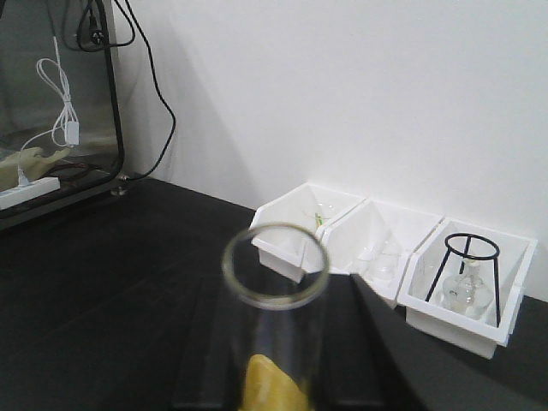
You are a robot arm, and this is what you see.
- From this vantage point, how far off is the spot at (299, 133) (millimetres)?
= 976
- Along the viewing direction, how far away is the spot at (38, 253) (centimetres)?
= 92.0
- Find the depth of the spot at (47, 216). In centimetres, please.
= 109.9
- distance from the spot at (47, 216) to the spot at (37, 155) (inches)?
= 6.2
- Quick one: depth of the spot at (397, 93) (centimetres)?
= 81.2
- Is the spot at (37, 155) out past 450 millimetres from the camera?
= Yep.
